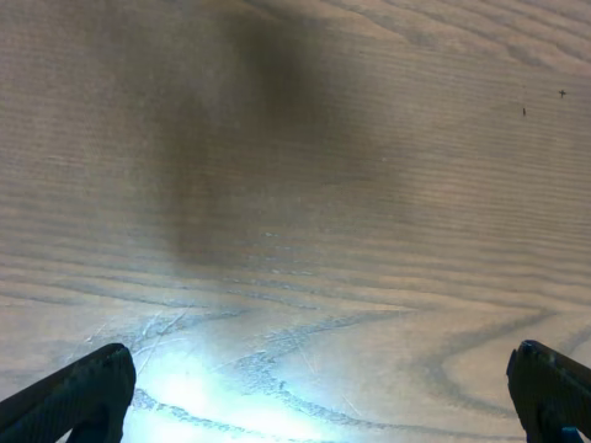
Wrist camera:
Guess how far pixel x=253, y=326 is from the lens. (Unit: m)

Estimated at 0.240 m.

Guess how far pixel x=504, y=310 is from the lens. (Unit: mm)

About 266 mm from the camera.

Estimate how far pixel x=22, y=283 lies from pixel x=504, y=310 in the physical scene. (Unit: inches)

Just about 11.6 in.

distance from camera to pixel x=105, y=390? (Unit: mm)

Looks like 87 mm.

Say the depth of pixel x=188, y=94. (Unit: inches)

Somewhere near 9.6 in.

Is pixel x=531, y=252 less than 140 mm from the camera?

no

